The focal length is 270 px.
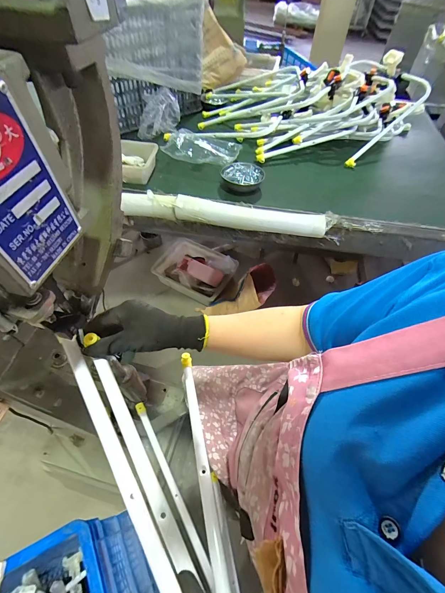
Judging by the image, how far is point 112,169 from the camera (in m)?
0.27

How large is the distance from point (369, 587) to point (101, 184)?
362mm

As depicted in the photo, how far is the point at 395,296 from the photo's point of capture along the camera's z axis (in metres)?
0.24

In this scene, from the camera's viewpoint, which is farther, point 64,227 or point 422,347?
point 64,227

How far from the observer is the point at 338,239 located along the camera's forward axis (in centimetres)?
87.7

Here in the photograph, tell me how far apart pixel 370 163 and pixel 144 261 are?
1393mm

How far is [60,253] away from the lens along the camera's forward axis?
227 millimetres

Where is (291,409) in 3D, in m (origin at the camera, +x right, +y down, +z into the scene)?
(0.060, 0.099, 0.232)

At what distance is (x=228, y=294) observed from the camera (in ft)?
5.82

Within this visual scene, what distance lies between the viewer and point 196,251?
192.7cm

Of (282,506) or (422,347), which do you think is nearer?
(422,347)

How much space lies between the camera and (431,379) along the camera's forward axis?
0.555 feet

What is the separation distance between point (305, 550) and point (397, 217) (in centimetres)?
119.4

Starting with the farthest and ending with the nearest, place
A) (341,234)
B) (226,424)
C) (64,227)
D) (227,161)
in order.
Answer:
(227,161)
(341,234)
(226,424)
(64,227)

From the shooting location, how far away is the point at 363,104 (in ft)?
3.56

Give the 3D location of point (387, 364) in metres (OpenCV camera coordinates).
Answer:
(0.118, 0.049, 0.190)

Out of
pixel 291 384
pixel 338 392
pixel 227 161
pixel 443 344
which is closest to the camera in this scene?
pixel 443 344

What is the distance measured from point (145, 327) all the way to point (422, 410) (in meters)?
0.29

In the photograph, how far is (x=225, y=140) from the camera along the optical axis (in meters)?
1.06

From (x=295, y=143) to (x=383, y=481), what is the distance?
3.898 ft

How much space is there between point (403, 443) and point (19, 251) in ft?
0.92

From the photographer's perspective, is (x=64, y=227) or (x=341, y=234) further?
(x=341, y=234)

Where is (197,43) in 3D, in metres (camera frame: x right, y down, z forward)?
(-0.102, -1.032, 1.126)
